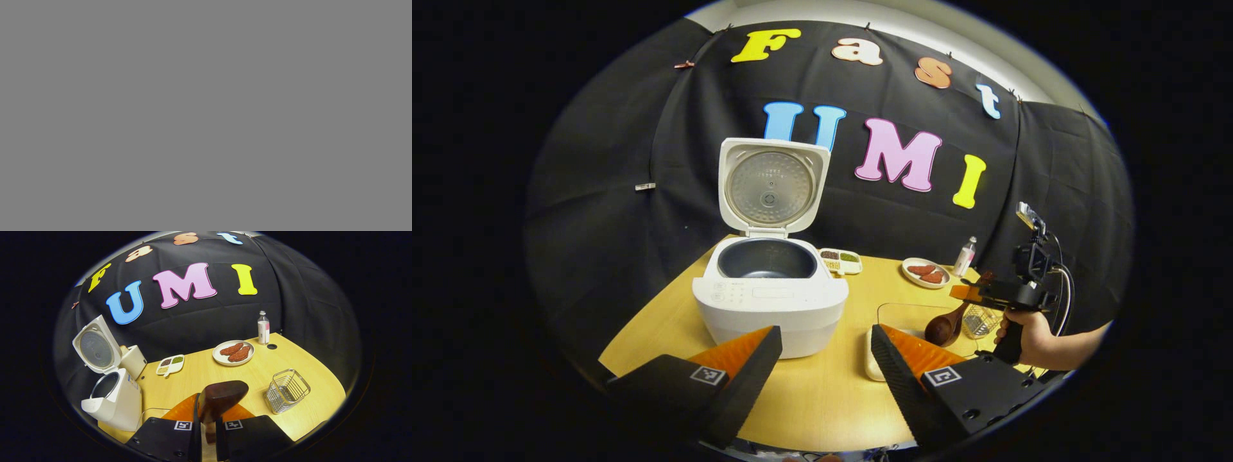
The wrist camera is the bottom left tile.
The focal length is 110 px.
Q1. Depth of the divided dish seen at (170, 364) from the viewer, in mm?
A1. 526 millimeters

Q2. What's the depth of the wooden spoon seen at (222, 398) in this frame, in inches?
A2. 2.1 inches

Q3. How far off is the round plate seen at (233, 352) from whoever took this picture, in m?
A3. 0.481 meters

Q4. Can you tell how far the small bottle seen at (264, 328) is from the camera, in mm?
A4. 441 millimeters

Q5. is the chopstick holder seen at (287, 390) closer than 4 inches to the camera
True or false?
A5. false

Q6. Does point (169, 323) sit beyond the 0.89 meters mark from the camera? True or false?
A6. false

